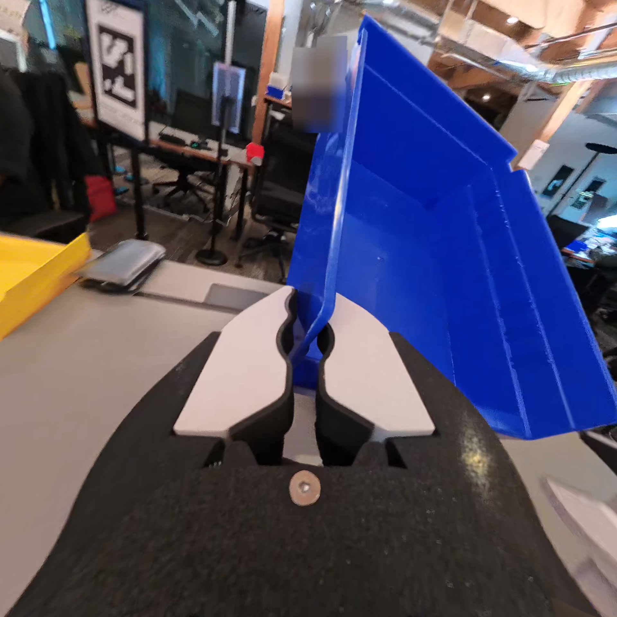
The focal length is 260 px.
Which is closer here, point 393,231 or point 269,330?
point 269,330

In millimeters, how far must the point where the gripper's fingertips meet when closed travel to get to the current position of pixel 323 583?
116

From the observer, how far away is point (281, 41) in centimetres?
438.2

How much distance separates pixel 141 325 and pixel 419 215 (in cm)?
54.3

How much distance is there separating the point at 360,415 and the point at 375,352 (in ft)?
0.083

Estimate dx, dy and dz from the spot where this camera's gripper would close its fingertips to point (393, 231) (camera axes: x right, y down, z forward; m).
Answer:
(0.096, -0.076, 0.144)

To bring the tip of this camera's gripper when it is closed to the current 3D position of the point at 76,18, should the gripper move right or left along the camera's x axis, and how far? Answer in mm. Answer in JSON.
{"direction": "left", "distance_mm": 3628}

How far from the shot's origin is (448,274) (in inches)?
11.39

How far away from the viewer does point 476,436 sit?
0.061 metres

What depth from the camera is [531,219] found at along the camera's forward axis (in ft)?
0.781

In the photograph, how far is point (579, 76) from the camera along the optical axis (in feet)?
12.355

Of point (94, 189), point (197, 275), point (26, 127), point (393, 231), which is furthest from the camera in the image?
point (94, 189)

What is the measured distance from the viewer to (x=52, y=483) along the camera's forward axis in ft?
1.014

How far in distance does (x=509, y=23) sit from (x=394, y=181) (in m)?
6.536

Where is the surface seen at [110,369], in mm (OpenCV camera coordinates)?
(-335, 104, 438)

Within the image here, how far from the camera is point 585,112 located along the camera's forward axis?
163.43 inches

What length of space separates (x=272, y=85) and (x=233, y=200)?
5.363ft

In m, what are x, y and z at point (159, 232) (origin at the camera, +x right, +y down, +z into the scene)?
(-1.279, -0.648, 2.218)

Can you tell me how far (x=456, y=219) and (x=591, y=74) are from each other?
5.893 metres

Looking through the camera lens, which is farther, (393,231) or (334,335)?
(393,231)

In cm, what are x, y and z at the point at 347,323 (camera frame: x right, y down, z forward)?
(1.5, 0.6, 9.9)

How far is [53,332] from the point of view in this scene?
1.521ft

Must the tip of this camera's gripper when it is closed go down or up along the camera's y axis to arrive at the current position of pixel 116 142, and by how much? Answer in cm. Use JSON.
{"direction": "up", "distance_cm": 131.0}

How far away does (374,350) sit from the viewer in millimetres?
86

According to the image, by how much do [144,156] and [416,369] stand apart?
5.031 m

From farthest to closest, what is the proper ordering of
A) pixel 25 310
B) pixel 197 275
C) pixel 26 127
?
1. pixel 26 127
2. pixel 197 275
3. pixel 25 310
